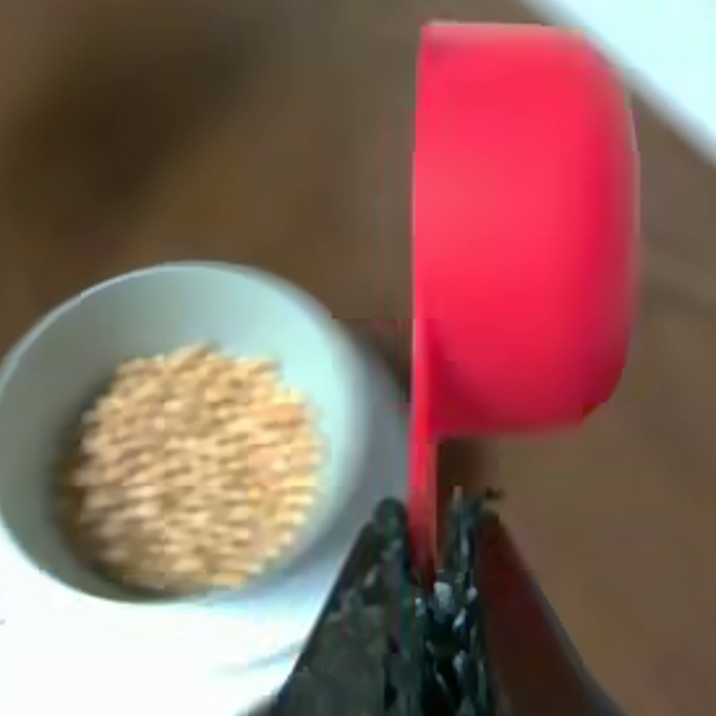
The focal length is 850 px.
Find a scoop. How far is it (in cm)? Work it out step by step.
Pixel: (523, 171)
Edge pixels: (414, 295), (633, 299)
Size in the image = √((633 − 414)² + (299 − 295)²) = 219 px
Real size ≈ 2.8 cm
Distance from the camera = focal length × real size / size in the image = 850 × 2.8 / 219 = 10.9 cm
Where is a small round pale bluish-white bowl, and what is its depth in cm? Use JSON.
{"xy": [197, 301], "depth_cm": 31.5}
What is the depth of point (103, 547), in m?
0.286
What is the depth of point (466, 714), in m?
0.062
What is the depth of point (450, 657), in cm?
7.0
